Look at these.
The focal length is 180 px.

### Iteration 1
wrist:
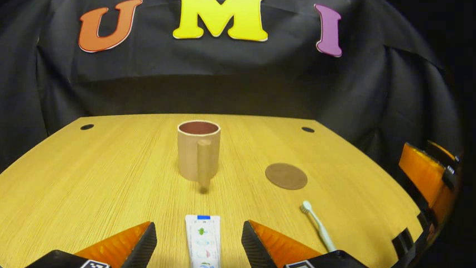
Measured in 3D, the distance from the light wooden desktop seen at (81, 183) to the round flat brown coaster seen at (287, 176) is 0.42 m.
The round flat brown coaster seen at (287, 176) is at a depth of 0.36 m.
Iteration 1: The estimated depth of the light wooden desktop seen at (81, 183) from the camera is 0.23 m.
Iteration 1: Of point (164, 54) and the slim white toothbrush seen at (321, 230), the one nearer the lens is the slim white toothbrush seen at (321, 230).

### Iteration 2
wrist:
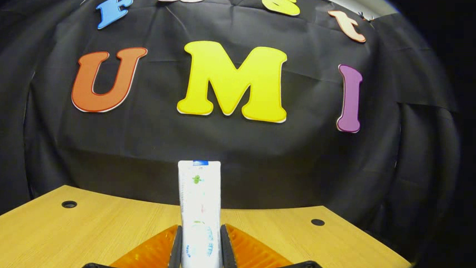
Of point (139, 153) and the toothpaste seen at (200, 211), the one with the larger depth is point (139, 153).
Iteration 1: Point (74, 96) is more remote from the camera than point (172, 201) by 0.25 m.
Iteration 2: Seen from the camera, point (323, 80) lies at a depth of 0.60 m.
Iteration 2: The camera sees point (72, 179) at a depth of 0.42 m.
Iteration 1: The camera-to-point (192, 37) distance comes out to 0.53 m.
